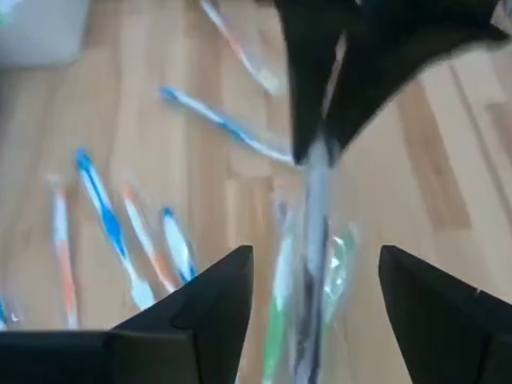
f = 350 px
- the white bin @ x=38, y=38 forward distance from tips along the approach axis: 28.9 centimetres.
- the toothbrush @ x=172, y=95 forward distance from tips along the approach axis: 28.6 centimetres.
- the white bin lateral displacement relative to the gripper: 27.2 centimetres to the left.
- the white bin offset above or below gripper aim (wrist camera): 8.7 centimetres up.
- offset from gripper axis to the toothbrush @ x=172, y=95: 13.9 centimetres to the left; 3.0 centimetres up.
